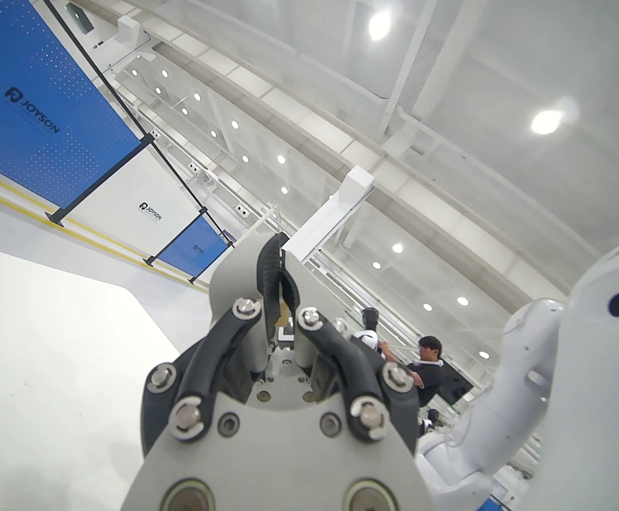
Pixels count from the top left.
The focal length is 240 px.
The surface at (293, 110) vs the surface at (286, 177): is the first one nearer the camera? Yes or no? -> Yes.
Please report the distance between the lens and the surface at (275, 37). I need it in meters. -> 6.0 meters.
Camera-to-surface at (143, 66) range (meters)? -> 7.5 meters.
